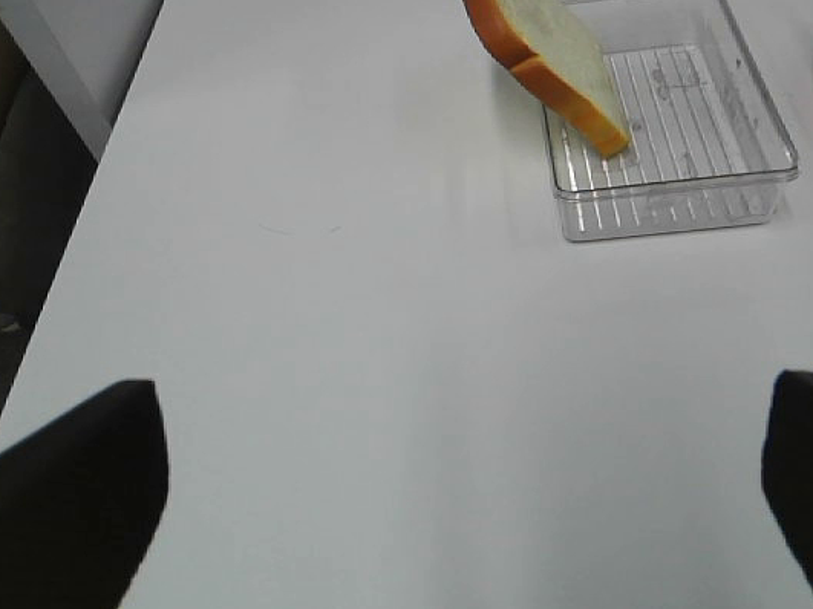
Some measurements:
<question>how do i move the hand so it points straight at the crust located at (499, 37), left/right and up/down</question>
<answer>Right: 24 millimetres, up: 23 millimetres.</answer>
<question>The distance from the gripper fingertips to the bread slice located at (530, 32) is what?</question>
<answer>Roughly 346 millimetres.</answer>
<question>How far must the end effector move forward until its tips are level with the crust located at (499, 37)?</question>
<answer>Roughly 327 millimetres.</answer>
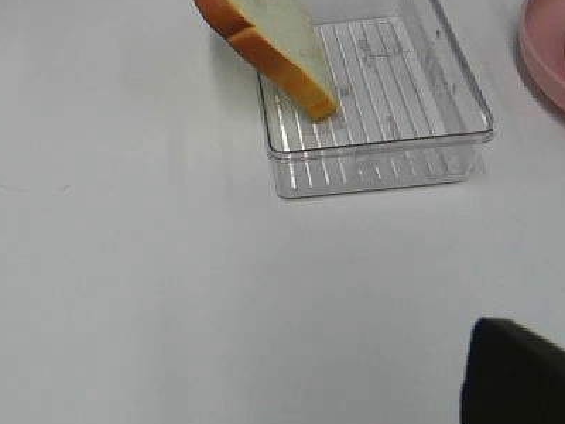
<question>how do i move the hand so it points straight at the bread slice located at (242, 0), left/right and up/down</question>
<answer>Right: 40 millimetres, up: 27 millimetres.</answer>
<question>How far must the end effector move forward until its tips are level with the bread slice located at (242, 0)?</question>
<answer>Roughly 343 millimetres.</answer>
